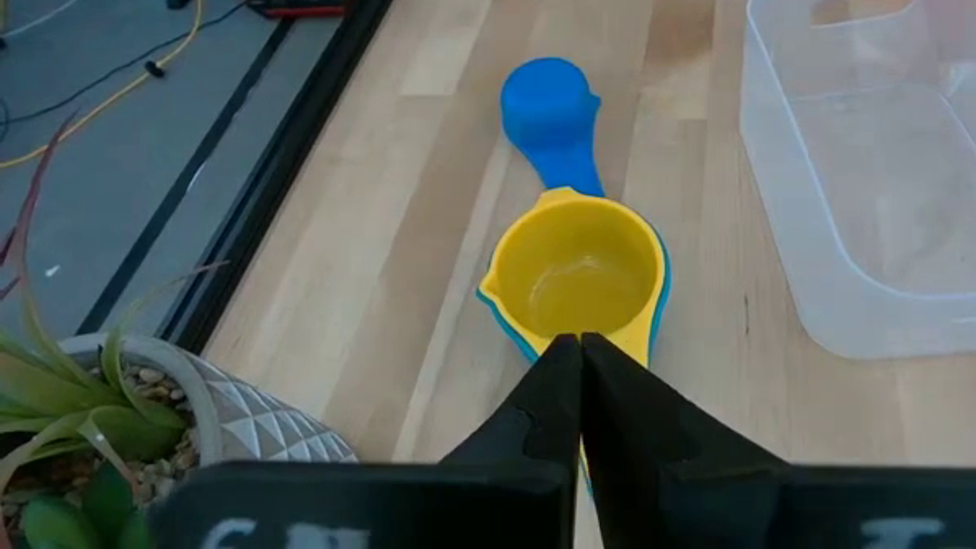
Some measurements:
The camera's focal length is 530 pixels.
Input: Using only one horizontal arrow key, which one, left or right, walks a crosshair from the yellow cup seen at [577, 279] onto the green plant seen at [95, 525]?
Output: left
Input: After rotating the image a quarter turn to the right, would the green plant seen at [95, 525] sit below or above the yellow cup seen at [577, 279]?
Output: above
